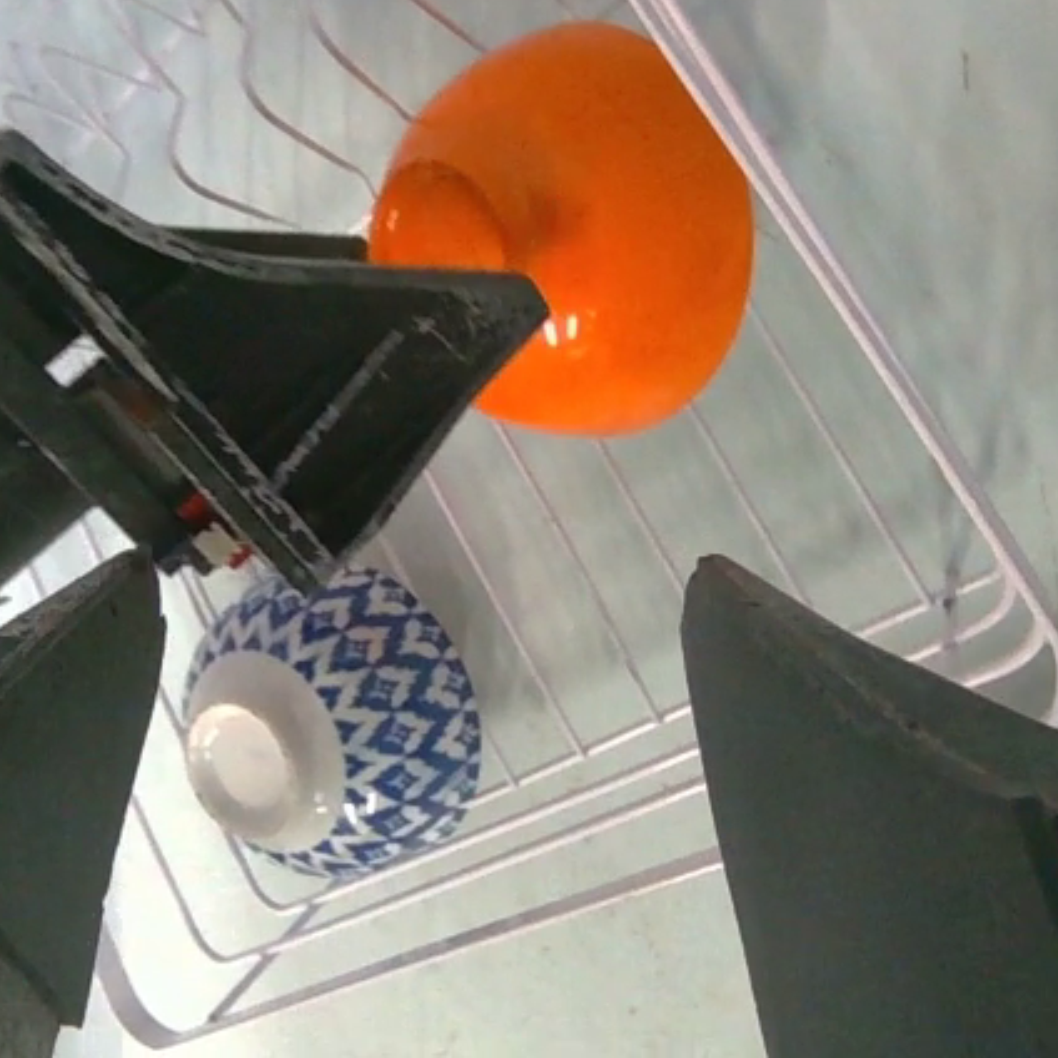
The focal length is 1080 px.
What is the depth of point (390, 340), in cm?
22.4
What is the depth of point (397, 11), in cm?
38.2
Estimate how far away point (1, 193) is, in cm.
17.9
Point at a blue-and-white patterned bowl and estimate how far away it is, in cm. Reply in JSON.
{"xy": [330, 684], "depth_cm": 34.4}
